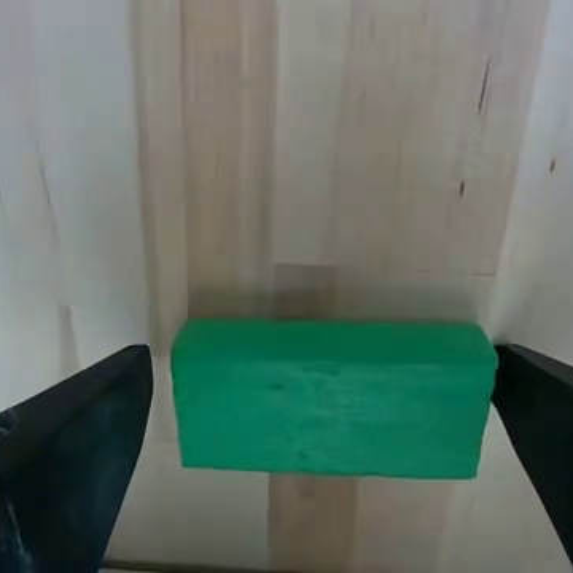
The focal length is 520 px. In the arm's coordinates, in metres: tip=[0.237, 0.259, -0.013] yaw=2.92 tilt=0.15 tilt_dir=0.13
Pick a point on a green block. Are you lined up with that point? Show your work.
Green block: at (328, 397)
Where the gripper would land: (336, 370)
Error right in the picture ≈ -0.001 m
Error up in the picture ≈ 0.005 m, after correcting for the viewing angle (in raw pixels, the point is below the landing spot)
Picture right, in the arm's axes = (cos(yaw), sin(yaw)) = (cos(2.92), sin(2.92)) = (-0.976, 0.220)
Picture up, in the arm's axes = (-sin(yaw), cos(yaw)) = (-0.220, -0.976)
Move = error right × picture right + error up × picture up = -0.001 × (-0.976, 0.220) + 0.005 × (-0.220, -0.976) = (0.000, -0.005) m
Goal = tip + move = (0.237, 0.259) + (0.000, -0.005) = (0.237, 0.254) m
Distance to move = √(0.000² + (-0.005)²) = 0.005 m
Lined up (within 0.02 m)? 0.005 < 0.02, so yes
